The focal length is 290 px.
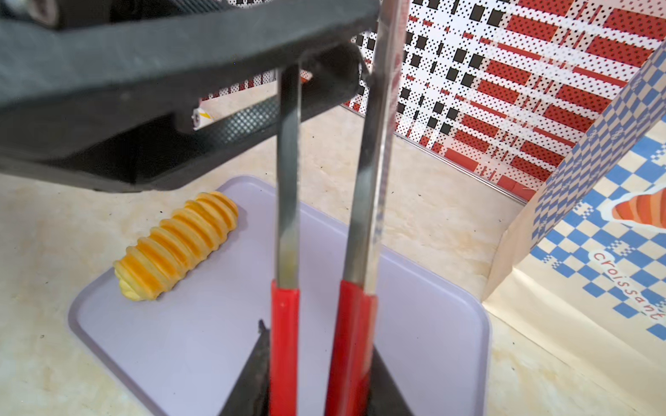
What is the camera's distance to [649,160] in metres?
0.22

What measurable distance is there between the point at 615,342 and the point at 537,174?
13.53 inches

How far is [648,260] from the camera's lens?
0.24 m

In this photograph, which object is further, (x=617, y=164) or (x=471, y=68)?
(x=471, y=68)

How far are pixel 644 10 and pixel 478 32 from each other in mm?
197

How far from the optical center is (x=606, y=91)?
1.481 ft

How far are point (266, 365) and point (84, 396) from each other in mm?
266

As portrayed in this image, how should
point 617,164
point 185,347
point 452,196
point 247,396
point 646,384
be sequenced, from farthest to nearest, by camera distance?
point 452,196
point 646,384
point 185,347
point 617,164
point 247,396

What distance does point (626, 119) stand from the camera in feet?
0.89

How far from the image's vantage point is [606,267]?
0.26 metres

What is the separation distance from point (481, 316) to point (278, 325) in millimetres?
353

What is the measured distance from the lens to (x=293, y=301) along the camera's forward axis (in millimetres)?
63

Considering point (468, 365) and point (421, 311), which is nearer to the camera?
point (468, 365)

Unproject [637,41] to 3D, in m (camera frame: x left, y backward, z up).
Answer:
(-0.413, -0.407, 0.215)

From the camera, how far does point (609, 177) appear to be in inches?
9.30

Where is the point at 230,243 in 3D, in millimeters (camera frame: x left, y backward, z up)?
(131, -358, -41)

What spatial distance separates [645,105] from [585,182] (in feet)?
0.23

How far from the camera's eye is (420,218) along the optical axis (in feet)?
1.52

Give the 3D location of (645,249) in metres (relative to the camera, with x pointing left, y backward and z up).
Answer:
(-0.239, -0.241, -0.029)

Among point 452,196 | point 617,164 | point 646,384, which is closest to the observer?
point 617,164

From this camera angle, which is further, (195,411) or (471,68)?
(471,68)

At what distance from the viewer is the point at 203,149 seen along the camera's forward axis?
0.09m

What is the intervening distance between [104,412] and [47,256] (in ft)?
0.61
